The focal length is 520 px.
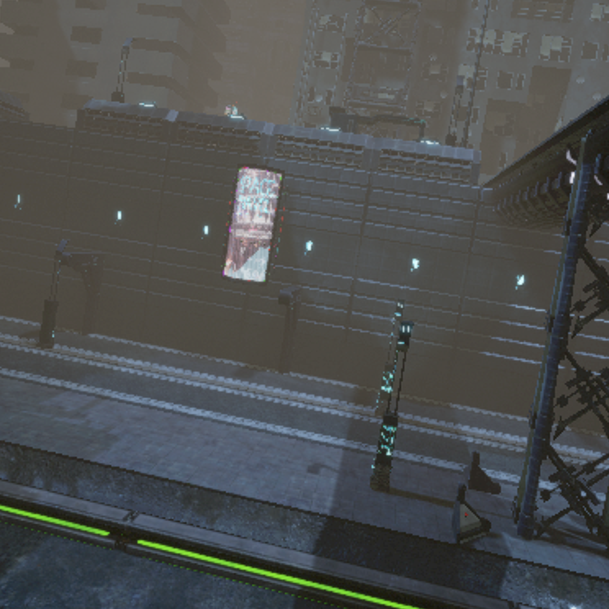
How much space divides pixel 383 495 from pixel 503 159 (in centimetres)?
3377

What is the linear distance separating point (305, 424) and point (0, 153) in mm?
25358

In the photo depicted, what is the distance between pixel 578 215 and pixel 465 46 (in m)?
31.8

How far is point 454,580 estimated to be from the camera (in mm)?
14706

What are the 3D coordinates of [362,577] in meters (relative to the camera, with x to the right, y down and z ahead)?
(1.48, 6.70, 13.67)

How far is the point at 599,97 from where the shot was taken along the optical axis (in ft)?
128

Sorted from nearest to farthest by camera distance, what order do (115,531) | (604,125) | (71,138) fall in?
(604,125) < (115,531) < (71,138)

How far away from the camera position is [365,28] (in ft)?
131

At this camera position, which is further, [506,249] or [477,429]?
[506,249]

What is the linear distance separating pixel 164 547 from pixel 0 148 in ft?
92.0

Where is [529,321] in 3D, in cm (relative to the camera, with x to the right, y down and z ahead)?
(1216, 81, 2805)

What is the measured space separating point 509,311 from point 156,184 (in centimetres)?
2133

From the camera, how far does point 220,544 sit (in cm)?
1411

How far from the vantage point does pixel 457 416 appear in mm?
27015

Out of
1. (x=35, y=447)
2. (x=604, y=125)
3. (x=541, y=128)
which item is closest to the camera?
(x=604, y=125)

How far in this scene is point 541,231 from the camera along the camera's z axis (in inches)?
1088

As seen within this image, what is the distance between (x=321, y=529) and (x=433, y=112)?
116 feet

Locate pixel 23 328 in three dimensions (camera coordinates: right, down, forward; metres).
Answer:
(-16.16, 1.21, 30.97)

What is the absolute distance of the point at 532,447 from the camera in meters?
15.7

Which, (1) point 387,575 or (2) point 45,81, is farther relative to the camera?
(2) point 45,81

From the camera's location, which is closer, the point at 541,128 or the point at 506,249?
the point at 506,249

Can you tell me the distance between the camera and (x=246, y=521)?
1568cm

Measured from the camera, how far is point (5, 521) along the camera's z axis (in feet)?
48.8
